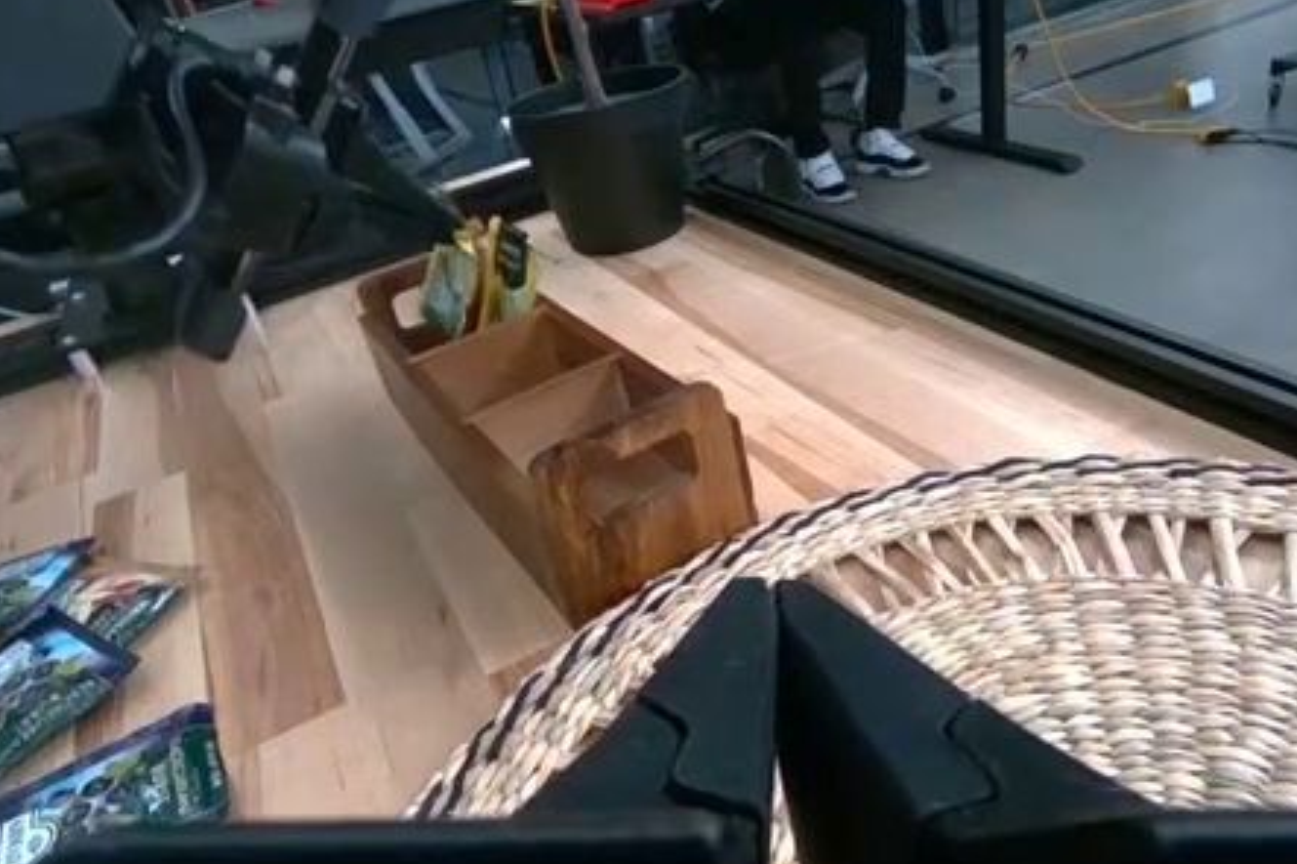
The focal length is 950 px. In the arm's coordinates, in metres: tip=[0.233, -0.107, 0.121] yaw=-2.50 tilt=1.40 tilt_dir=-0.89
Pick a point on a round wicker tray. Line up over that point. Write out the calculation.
Round wicker tray: pixel (1292, 639)
Going straight down, the gripper lands: below the image
Offset right in the image ≈ 0.129 m
Offset up in the image ≈ 0.112 m
Image right, in the arm's axes = (cos(yaw), sin(yaw)) = (cos(-2.50), sin(-2.50)) = (-0.801, -0.598)
Image up, in the arm's axes = (-sin(yaw), cos(yaw)) = (0.598, -0.801)
Move = offset right · image right + offset up · image up = 0.129 · (-0.801, -0.598) + 0.112 · (0.598, -0.801) = (-0.036, -0.167) m
Goal = tip + move = (0.233, -0.107) + (-0.036, -0.167) = (0.197, -0.274) m
Length of the move = √((-0.036)² + (-0.167)²) = 0.171 m
Lined up before the move (within 0.02 m)? 0.171 ≥ 0.02, so no
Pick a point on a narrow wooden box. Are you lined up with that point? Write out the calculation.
Narrow wooden box: pixel (589, 446)
Going straight down, the gripper lands: below the image
Offset right in the image ≈ -0.062 m
Offset up in the image ≈ 0.185 m
Image right, in the arm's axes = (cos(yaw), sin(yaw)) = (cos(-2.50), sin(-2.50)) = (-0.801, -0.598)
Image up, in the arm's axes = (-sin(yaw), cos(yaw)) = (0.598, -0.801)
Move = offset right · image right + offset up · image up = -0.062 · (-0.801, -0.598) + 0.185 · (0.598, -0.801) = (0.160, -0.111) m
Goal = tip + move = (0.233, -0.107) + (0.160, -0.111) = (0.393, -0.218) m
Length of the move = √(0.160² + (-0.111)²) = 0.195 m
Lined up (within 0.02 m)? 0.195 ≥ 0.02, so no
